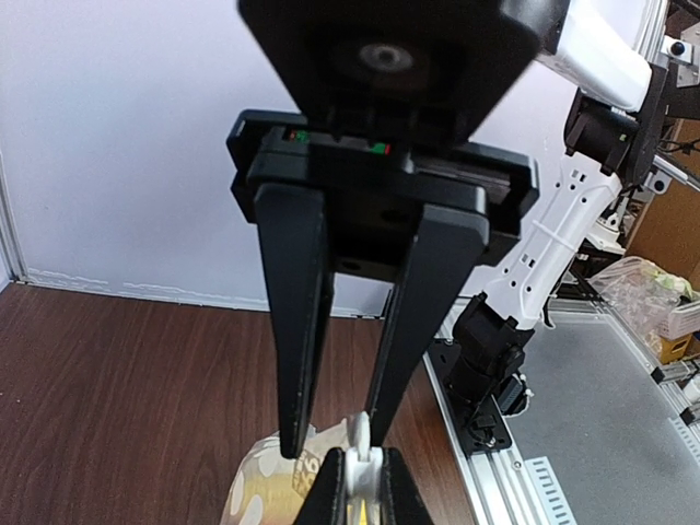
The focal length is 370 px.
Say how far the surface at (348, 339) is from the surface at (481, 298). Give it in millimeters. About 213 mm
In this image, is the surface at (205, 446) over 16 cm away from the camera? Yes
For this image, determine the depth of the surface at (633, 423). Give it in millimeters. About 460 mm
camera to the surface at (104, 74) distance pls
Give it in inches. About 14.4 in
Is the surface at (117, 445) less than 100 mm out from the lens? No
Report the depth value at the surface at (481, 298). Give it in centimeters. About 40.1 cm
